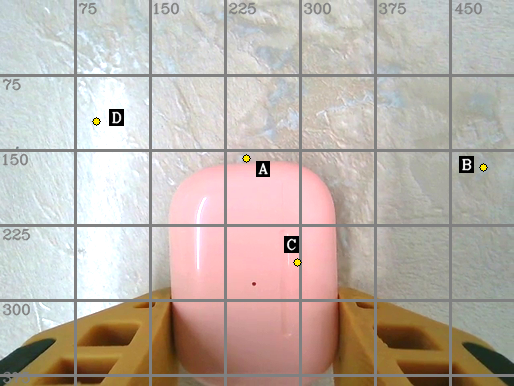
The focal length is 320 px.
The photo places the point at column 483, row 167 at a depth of 10 cm.
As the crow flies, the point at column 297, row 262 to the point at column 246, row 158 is 4 cm.
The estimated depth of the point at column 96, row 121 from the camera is 10 cm.
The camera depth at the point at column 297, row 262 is 8 cm.
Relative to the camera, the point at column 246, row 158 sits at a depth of 10 cm.
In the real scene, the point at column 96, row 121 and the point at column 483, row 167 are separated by 12 cm, point to point.
